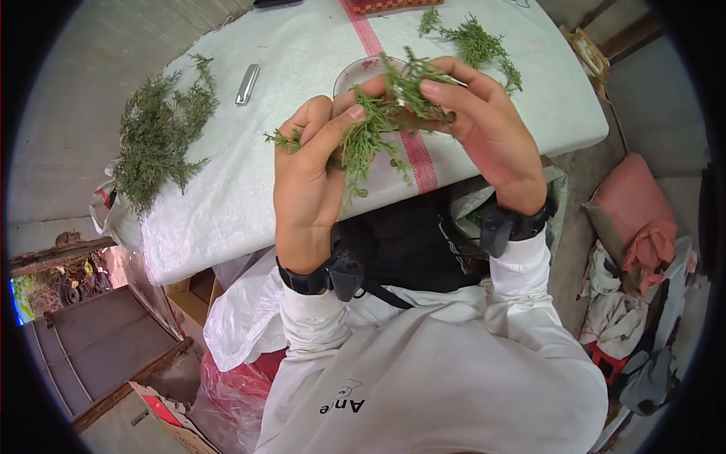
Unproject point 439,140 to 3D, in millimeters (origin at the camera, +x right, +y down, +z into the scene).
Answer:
(106, -114, 298)

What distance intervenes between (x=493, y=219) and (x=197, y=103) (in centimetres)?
47.4

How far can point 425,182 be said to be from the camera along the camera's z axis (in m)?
0.311

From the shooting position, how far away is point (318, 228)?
0.214 metres

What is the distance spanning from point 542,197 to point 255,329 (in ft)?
2.106

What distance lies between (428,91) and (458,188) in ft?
1.136

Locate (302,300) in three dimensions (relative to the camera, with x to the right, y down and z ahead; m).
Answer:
(-0.070, 0.092, 0.258)

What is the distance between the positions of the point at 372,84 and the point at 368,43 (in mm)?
223

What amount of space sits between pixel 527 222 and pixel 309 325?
28.9cm

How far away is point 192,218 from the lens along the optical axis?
330mm

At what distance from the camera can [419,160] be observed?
0.994 feet

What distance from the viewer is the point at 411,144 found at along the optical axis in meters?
0.302

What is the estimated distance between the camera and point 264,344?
668 mm

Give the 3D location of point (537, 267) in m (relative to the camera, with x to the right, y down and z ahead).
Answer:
(0.231, 0.060, 0.238)

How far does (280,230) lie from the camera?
0.200m

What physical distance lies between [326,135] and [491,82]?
0.501 ft

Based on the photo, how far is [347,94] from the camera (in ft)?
0.570

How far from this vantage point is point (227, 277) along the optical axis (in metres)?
0.674
